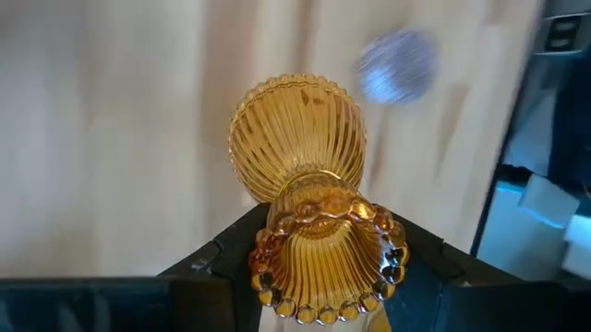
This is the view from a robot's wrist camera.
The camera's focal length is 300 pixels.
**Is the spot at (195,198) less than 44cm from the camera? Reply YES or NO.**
YES.

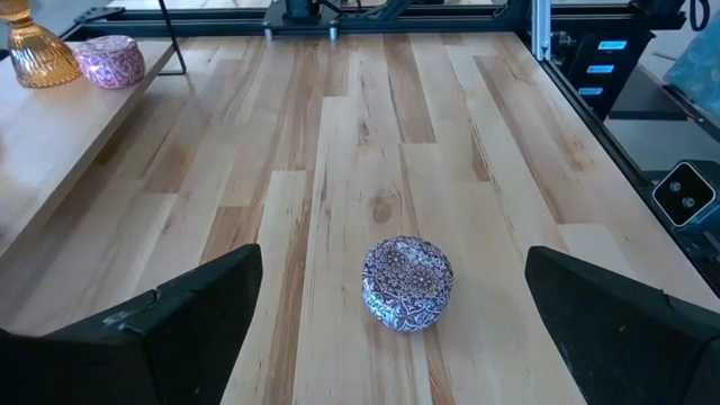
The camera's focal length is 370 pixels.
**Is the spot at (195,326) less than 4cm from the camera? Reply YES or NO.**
NO.

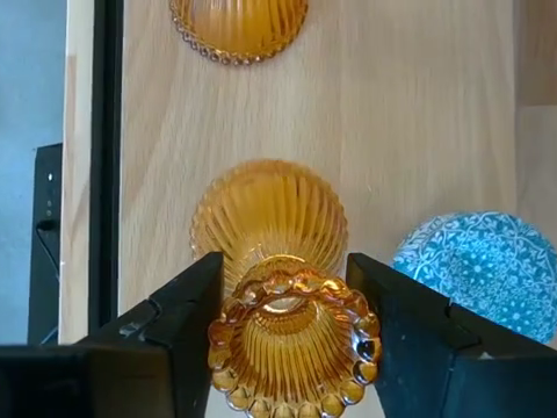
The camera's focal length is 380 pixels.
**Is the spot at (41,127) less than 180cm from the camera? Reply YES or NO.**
YES.

